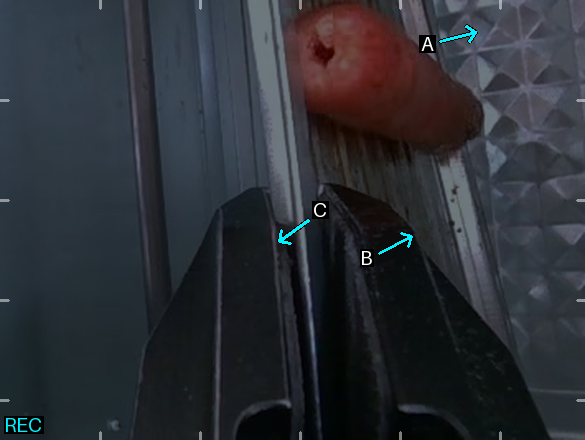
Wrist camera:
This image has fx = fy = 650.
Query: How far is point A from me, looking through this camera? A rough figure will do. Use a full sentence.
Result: The camera depth at point A is 24 cm.
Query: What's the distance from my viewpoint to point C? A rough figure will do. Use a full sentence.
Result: Point C lies at roughly 8 cm from the camera.
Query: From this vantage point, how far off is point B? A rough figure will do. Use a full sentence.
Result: The picture puts point B at a depth of 8 cm.
